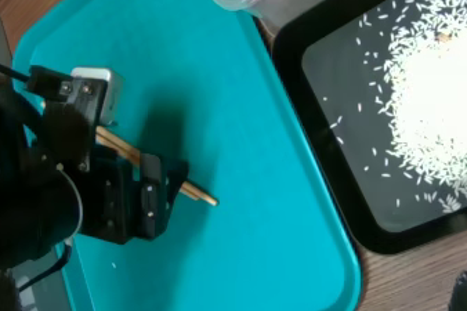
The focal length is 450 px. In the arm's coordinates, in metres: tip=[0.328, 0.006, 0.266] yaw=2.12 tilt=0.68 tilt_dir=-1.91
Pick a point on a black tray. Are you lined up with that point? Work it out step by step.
Black tray: at (384, 232)
Where the gripper would land, going straight down: (399, 204)
Error right in the picture ~ -0.011 m
Error up in the picture ~ -0.022 m
Picture right, in the arm's axes = (cos(yaw), sin(yaw)) = (cos(2.12), sin(2.12)) = (-0.522, 0.853)
Picture up, in the arm's axes = (-sin(yaw), cos(yaw)) = (-0.853, -0.522)
Move = error right * picture right + error up * picture up = -0.011 * (-0.522, 0.853) + (-0.022) * (-0.853, -0.522) = (0.025, 0.002) m
Target = tip + move = (0.328, 0.006) + (0.025, 0.002) = (0.353, 0.008) m
Length of the move = sqrt(0.025**2 + 0.002**2) = 0.025 m
Lined up (within 0.02 m)? 0.025 >= 0.02, so no
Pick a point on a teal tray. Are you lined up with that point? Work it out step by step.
Teal tray: at (195, 299)
Where the gripper would land, going straight down: (399, 204)
Error right in the picture ~ -0.180 m
Error up in the picture ~ -0.094 m
Picture right, in the arm's axes = (cos(yaw), sin(yaw)) = (cos(2.12), sin(2.12)) = (-0.522, 0.853)
Picture up, in the arm's axes = (-sin(yaw), cos(yaw)) = (-0.853, -0.522)
Move = error right * picture right + error up * picture up = -0.180 * (-0.522, 0.853) + (-0.094) * (-0.853, -0.522) = (0.174, -0.104) m
Target = tip + move = (0.328, 0.006) + (0.174, -0.104) = (0.502, -0.098) m
Length of the move = sqrt(0.174**2 + (-0.104)**2) = 0.203 m
Lined up (within 0.02 m)? 0.203 >= 0.02, so no
